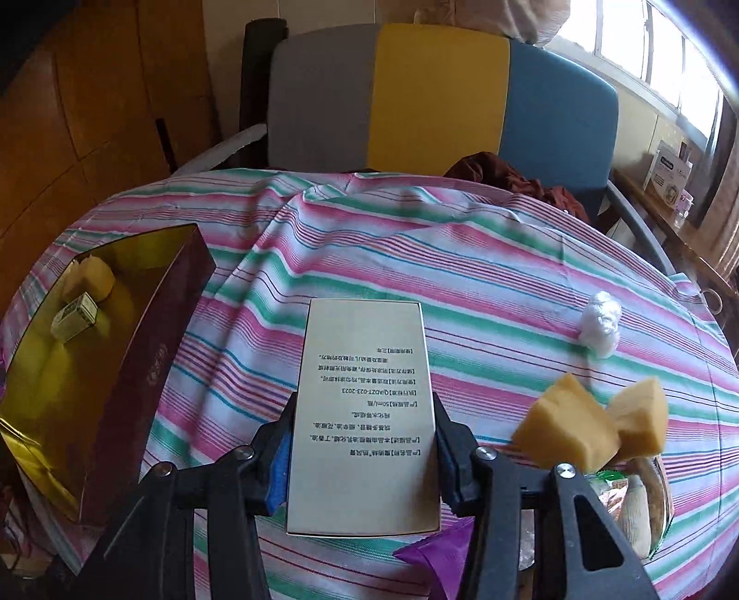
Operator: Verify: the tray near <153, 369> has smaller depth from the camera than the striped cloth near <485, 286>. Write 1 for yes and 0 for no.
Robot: 1
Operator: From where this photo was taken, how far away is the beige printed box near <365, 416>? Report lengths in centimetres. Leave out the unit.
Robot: 10
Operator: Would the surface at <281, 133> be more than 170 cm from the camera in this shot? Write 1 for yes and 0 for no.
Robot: 0
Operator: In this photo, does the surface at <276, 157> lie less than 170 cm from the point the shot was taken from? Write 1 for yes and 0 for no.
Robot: 1
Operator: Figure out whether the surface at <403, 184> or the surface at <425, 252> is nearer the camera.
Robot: surface at <425, 252>
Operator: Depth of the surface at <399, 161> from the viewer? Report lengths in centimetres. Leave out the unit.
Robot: 74
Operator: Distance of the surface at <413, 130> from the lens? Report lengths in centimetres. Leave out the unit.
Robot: 66
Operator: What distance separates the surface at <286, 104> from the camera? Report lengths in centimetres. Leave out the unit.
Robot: 69
